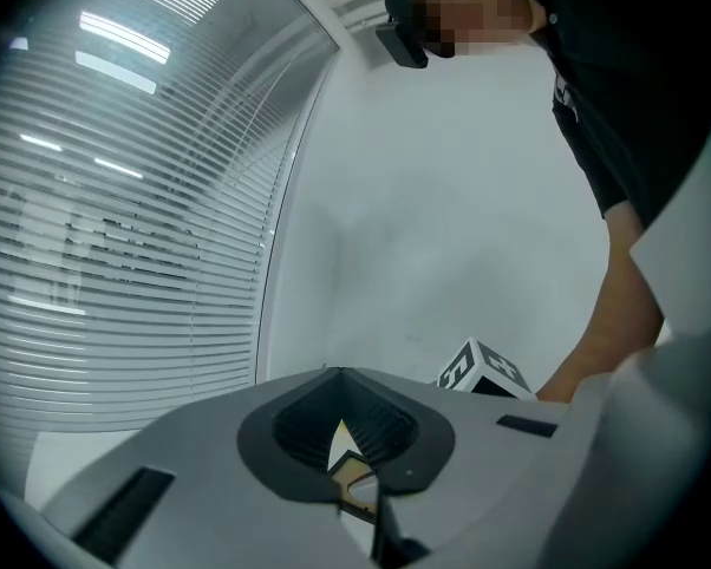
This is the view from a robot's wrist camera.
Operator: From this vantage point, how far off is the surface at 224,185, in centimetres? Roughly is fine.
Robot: 31
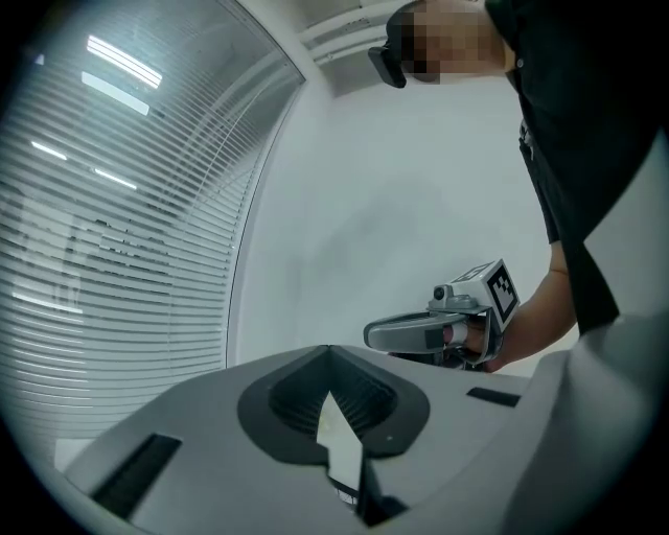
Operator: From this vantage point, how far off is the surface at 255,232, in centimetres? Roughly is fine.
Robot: 49
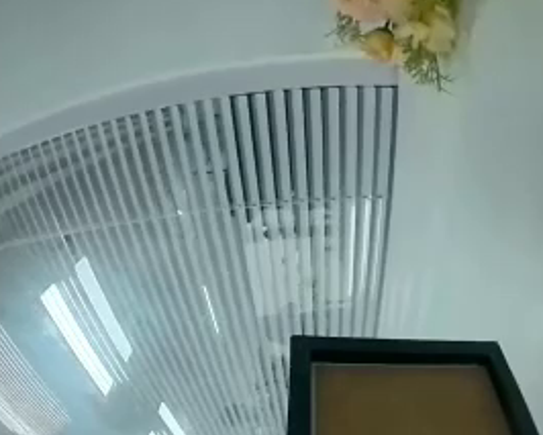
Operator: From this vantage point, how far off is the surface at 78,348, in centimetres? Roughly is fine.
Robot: 60
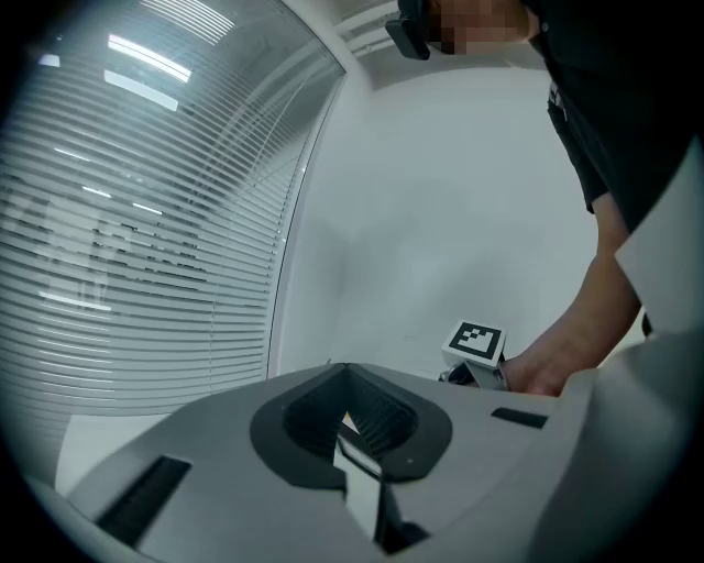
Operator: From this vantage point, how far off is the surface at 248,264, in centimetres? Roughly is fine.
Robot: 39
